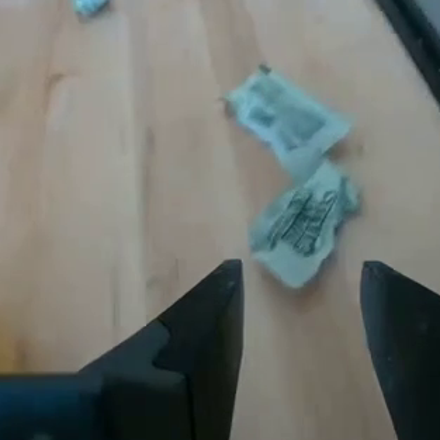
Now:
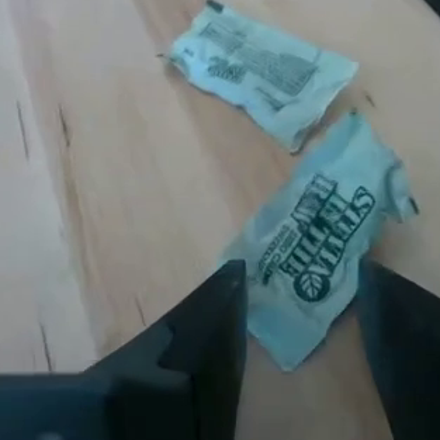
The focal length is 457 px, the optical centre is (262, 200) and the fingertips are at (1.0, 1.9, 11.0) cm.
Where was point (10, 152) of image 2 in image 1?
[112, 152]
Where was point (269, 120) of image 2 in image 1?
[284, 154]
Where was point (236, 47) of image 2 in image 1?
[272, 101]
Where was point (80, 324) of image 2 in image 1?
[139, 269]
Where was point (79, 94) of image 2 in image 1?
[163, 118]
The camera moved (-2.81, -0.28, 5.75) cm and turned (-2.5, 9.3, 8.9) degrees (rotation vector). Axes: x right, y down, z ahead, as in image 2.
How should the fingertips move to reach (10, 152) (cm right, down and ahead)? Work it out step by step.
In image 1: (112, 152)
Lens distortion: small
Without the rotation = (112, 152) rotated by (2.5, -9.3, -8.9) degrees = (16, 159)
Parallax in y = 159 - 152 = 7 px, too small to triangulate
Depth by eye ≈ 13.8 cm
Right of the camera = (x - centre x) × depth / focal length = (10 - 262) × 13.8 / 457 = -7.6 cm
Down from the camera = (y - centre y) × depth / focal length = (152 - 200) × 13.8 / 457 = -1.4 cm
Offset = (right, down, depth) - fingertips = (-7.6, -1.4, 13.8) - (1.0, 1.9, 11.0) = (-8.6, -3.3, 2.8) cm
Between the fingers? no
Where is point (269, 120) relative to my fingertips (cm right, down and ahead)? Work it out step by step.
In image 1: (284, 154)
Lens distortion: small
Without the rotation = (284, 154) rotated by (2.5, -9.3, -8.9) degrees = (201, 136)
Parallax in x = 201 - 269 = -68 px
Pixels from centre = 201 - 262 = -61 px
Depth = (focal length × move right - pixels from centre × move ahead) / parallax = (457 × (-2.81) - (-61) × 5.75) / (-68) = (-1284.17 - (-350.75)) / (-68) = -933.42 / (-68) = 13.7 cm
Right of the camera = (x - centre x) × depth / focal length = (269 - 262) × 13.7 / 457 = 0.2 cm
Down from the camera = (y - centre y) × depth / focal length = (120 - 200) × 13.7 / 457 = -2.4 cm
Offset = (right, down, depth) - fingertips = (0.2, -2.4, 13.7) - (1.0, 1.9, 11.0) = (-0.8, -4.3, 2.7) cm
Between the fingers? no
